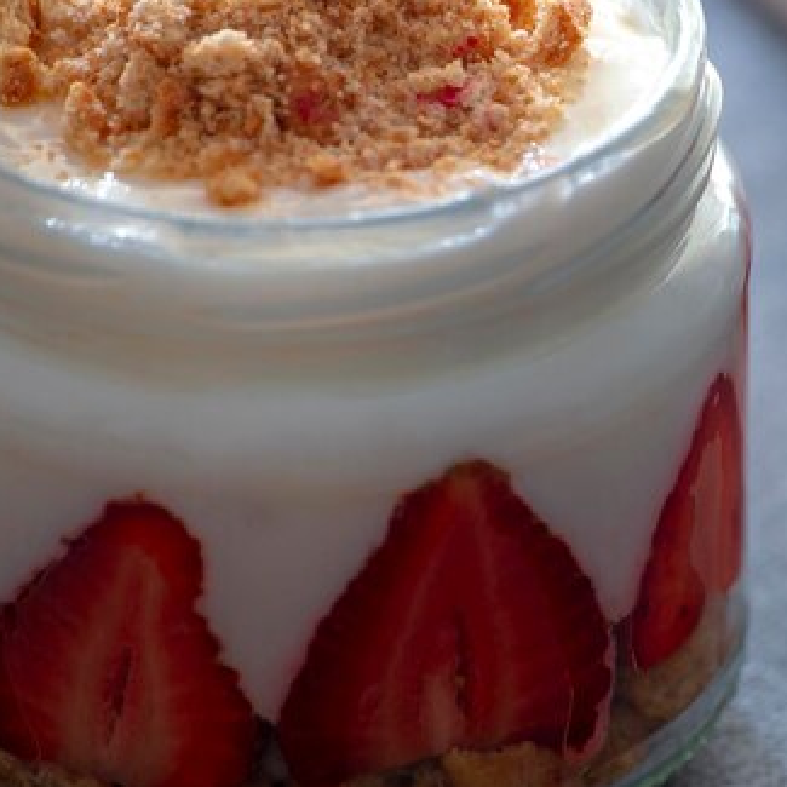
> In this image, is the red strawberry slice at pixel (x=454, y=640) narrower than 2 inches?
Yes
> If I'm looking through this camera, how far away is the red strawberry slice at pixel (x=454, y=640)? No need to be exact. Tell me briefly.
Around 12 inches.
